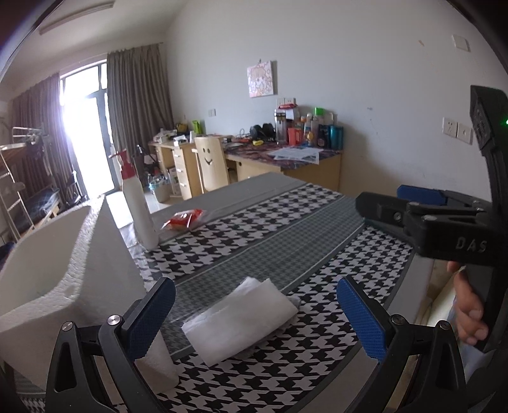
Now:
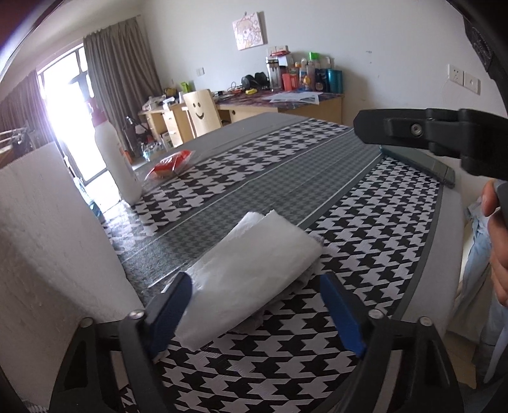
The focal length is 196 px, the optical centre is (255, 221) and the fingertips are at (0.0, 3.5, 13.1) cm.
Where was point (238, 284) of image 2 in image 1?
[238, 327]
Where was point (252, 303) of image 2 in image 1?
[246, 341]
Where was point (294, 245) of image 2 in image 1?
[278, 305]
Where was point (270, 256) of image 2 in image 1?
[261, 311]
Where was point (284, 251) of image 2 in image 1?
[271, 309]
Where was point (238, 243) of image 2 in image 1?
[239, 299]
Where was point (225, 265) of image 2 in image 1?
[229, 313]
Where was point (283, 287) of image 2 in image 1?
[268, 332]
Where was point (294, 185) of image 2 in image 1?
[285, 255]
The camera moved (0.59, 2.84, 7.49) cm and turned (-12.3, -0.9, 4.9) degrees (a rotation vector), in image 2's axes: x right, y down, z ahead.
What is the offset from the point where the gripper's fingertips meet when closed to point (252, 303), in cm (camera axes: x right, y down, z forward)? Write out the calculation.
Same point in image 1: (246, 341)
Lens distortion: too large to triangulate
Depth ≈ 11.4 cm
Right of the camera ≈ -0.2 cm
Down from the camera ≈ 5.1 cm
Offset = (right, down, depth) − fingertips = (-0.2, 5.1, 11.4) − (0.0, 3.5, 13.1) = (-0.2, 1.6, -1.7) cm
Between the fingers? maybe
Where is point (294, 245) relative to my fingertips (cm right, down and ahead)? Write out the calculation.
Same point in image 1: (278, 305)
Lens distortion: too large to triangulate
Depth ≈ 13.6 cm
Right of the camera = (x − centre x) × depth ÷ focal length = (294 − 255) × 13.6 ÷ 196 = 2.7 cm
Down from the camera = (y − centre y) × depth ÷ focal length = (245 − 221) × 13.6 ÷ 196 = 1.7 cm
Offset = (right, down, depth) − fingertips = (2.7, 1.7, 13.6) − (0.0, 3.5, 13.1) = (2.7, -1.8, 0.5) cm
Between the fingers? maybe
